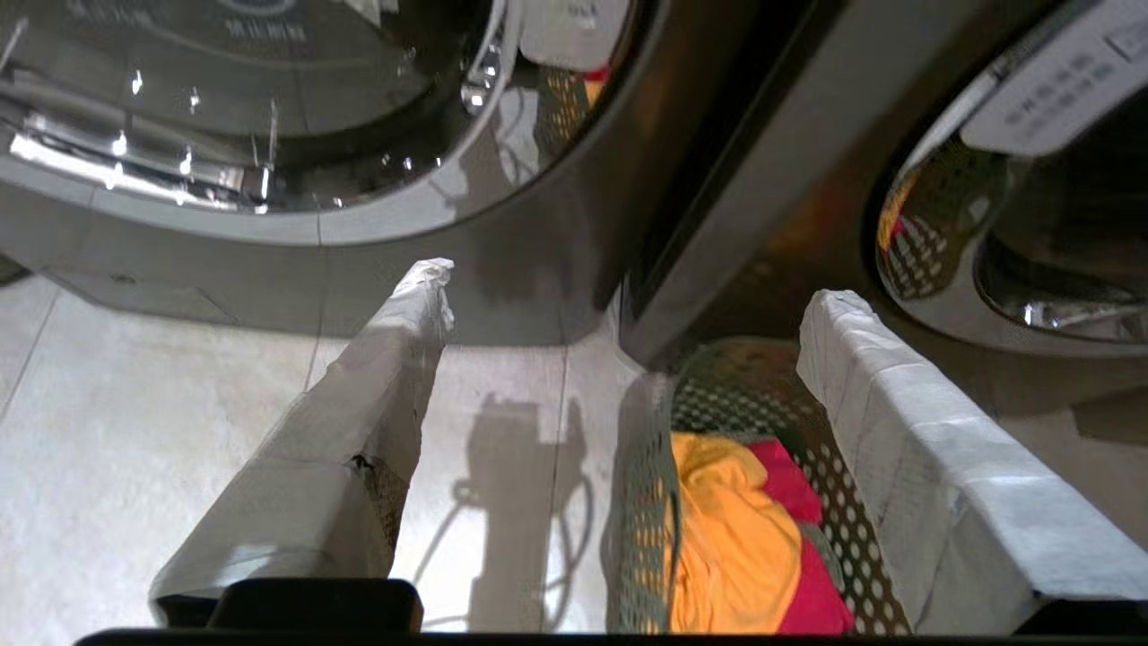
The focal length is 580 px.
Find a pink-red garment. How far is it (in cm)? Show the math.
Pixel: (787, 487)
Opposite edges: (754, 444), (815, 524)
Span in the image = √((815 − 754)² + (524 − 444)²) = 101 px
Actual span ≈ 10.8 cm
Distance from the camera = focal length × actual span / span in the image = 580 × 10.8 / 101 = 62.0 cm
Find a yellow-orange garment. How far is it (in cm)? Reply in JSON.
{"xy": [739, 566], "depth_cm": 58.6}
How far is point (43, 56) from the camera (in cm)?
31.8
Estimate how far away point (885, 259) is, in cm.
42.5
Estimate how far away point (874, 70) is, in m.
0.273
